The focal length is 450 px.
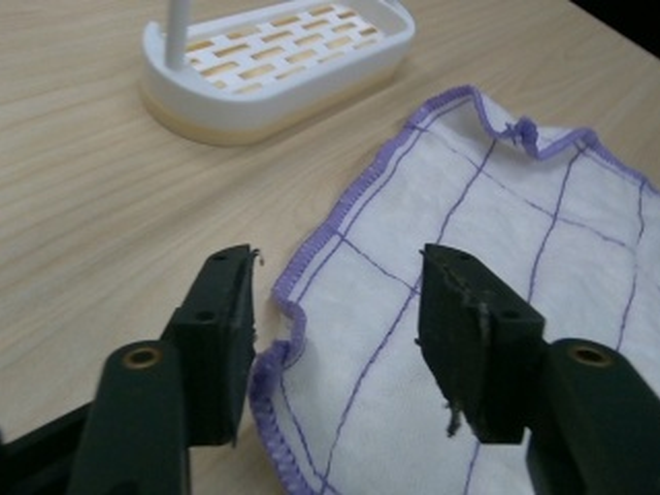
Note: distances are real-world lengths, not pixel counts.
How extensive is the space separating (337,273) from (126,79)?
5.10 inches

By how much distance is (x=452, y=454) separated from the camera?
147mm

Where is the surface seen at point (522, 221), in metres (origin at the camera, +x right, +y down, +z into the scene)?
(0.096, -0.013, 0.230)

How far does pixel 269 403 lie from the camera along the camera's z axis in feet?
0.440

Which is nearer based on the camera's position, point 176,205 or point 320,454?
point 320,454

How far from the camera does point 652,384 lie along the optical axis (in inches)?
7.67

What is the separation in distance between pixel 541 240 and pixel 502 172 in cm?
4.5

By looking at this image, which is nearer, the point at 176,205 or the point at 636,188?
the point at 176,205

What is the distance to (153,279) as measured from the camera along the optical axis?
14.6 cm

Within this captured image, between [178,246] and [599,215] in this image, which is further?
[599,215]

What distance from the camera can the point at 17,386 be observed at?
11.5 cm

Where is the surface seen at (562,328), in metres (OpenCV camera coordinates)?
(0.098, 0.035, 0.195)

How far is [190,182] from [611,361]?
0.151 metres

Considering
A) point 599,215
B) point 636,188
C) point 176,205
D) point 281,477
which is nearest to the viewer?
point 281,477

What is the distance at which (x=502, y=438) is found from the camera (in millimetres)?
77

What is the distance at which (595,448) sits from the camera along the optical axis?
0.171 feet

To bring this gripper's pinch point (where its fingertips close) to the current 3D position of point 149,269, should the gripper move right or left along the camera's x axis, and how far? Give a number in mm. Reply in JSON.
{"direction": "left", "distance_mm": 64}

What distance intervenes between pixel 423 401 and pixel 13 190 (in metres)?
0.158

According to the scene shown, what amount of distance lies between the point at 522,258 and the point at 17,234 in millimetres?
205

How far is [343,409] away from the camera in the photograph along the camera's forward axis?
143 millimetres

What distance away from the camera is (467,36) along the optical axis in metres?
0.338

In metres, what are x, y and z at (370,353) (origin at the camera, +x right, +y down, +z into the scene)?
(0.014, 0.037, 0.158)

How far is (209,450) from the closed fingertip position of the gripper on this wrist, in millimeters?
62

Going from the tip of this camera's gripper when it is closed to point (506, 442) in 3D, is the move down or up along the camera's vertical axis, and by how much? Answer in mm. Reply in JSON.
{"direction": "down", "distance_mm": 25}

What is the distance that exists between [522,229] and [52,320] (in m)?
0.205

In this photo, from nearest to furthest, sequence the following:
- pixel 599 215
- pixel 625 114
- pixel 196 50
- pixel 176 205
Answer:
pixel 176 205, pixel 196 50, pixel 599 215, pixel 625 114

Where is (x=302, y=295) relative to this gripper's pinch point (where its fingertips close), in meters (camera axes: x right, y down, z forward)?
(-0.013, 0.010, 0.048)
